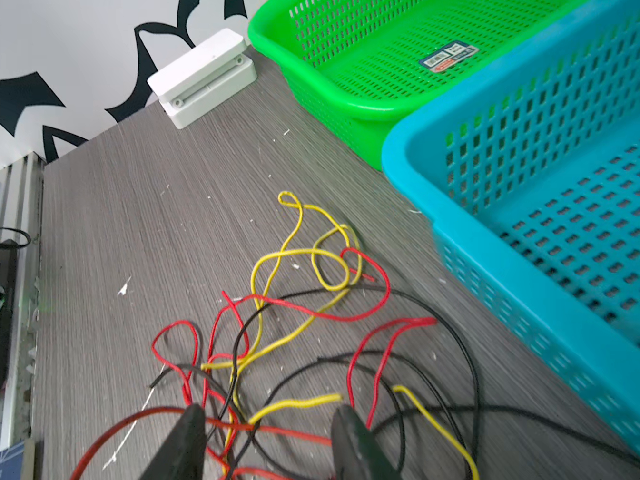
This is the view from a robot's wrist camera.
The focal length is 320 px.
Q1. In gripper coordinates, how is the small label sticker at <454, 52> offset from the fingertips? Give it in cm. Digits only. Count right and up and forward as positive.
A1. [20.0, 10.1, 34.7]

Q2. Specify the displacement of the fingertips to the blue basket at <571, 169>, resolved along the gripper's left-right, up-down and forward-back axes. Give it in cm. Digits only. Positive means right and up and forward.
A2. [22.5, 2.2, 17.8]

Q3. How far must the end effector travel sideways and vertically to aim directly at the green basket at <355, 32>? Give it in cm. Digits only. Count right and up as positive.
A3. [10.0, 12.3]

